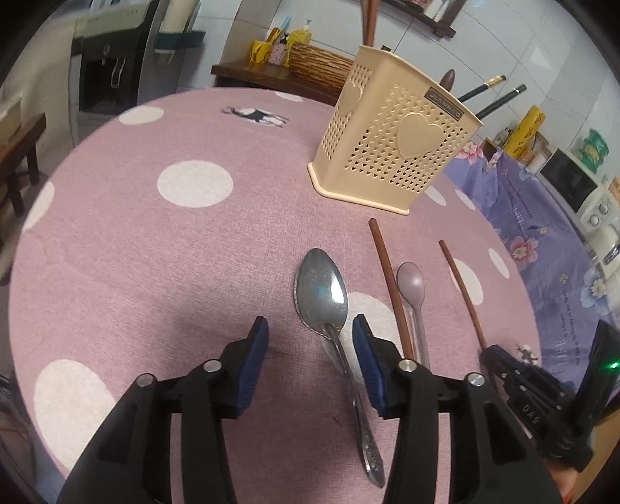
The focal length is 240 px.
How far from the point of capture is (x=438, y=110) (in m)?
0.162

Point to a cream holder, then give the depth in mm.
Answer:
(395, 144), 194 mm

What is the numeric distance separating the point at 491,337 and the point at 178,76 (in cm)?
113.2

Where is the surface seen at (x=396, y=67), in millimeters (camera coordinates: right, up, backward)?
(66, 148, -129)

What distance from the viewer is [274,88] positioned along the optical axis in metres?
0.607

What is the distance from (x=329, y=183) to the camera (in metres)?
0.229

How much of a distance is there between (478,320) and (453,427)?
0.689 ft

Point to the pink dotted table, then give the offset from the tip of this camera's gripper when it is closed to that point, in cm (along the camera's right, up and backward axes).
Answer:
(155, 240), offset (-10.6, 4.8, -0.7)

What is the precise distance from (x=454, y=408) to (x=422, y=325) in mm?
124

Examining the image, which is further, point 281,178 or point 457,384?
point 281,178

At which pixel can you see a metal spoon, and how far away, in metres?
[322, 291], 0.149 metres

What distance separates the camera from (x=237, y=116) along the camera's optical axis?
294 millimetres

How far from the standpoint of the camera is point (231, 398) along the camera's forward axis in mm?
63

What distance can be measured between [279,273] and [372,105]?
0.153 meters

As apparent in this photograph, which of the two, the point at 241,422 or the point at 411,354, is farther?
the point at 411,354

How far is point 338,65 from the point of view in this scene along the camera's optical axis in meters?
0.555

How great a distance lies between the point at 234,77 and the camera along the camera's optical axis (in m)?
0.577

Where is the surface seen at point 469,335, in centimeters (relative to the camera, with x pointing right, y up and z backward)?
(16.5, -7.8, -19.8)

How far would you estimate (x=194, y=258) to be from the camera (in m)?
0.143

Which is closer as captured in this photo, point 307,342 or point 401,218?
point 307,342
